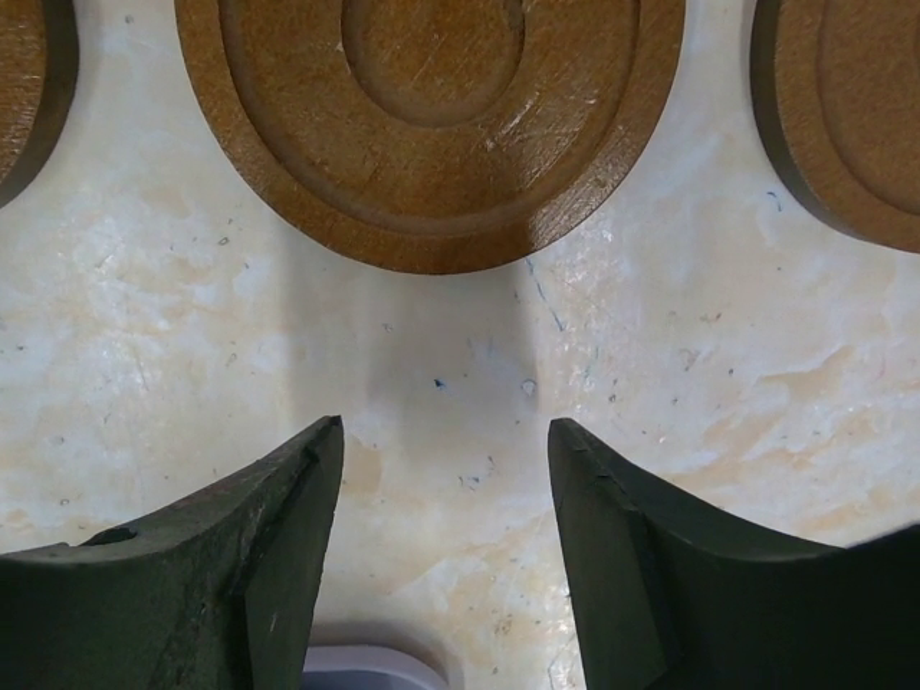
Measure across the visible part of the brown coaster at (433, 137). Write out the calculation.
Real size ~ 9.9 cm
Opposite edges: (216, 136), (649, 136)
Size in the image = 649 - 216 = 433 px
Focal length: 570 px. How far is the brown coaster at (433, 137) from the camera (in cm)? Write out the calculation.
Depth = focal length * real size / size in the image = 570 * 9.9 / 433 = 13.0 cm
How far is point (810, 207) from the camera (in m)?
0.145
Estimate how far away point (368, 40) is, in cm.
12.4
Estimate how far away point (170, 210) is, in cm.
14.2
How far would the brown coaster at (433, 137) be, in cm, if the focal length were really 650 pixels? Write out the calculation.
Depth = focal length * real size / size in the image = 650 * 9.9 / 433 = 14.9 cm
